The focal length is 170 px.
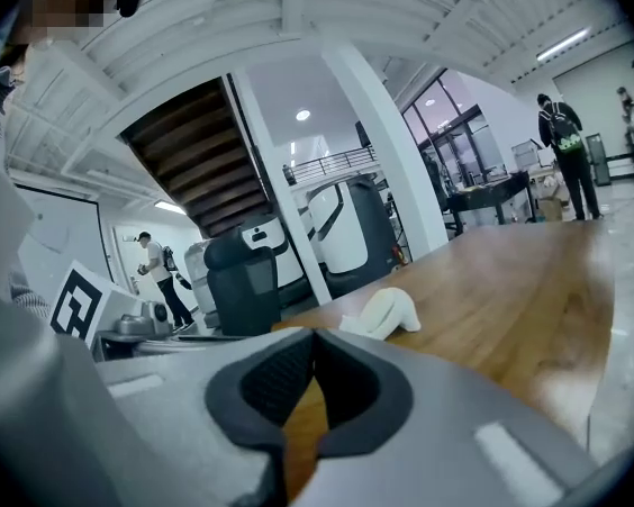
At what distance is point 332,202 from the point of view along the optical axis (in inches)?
56.92

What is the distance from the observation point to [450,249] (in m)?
0.563

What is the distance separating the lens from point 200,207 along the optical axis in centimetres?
219.9

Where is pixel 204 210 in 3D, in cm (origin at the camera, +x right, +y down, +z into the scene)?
(-170.1, -62.6, 222.3)

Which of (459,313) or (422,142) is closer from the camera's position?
(459,313)

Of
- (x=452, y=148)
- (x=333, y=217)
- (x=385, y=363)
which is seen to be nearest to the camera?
(x=385, y=363)

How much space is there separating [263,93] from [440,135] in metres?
5.974

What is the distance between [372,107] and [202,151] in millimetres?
1884

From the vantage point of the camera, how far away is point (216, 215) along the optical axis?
8.033ft

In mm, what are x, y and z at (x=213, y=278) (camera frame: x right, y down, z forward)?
(-579, 144, 860)

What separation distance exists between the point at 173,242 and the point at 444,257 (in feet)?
13.340

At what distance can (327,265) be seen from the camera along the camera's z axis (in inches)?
66.06

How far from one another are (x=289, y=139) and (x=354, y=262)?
5.279m

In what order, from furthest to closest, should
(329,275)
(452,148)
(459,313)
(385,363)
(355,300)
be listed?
(452,148)
(329,275)
(355,300)
(459,313)
(385,363)

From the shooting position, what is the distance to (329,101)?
4.543m

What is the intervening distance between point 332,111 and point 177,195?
231.77 inches

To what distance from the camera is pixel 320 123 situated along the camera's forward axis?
5.087 metres

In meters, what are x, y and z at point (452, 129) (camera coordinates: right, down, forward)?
(4.592, -4.082, 3.964)

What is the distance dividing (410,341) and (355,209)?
1292mm

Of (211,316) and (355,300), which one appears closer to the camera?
(355,300)

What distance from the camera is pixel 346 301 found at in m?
0.529

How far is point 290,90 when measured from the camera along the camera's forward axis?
3666 mm

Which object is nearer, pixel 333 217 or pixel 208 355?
pixel 208 355
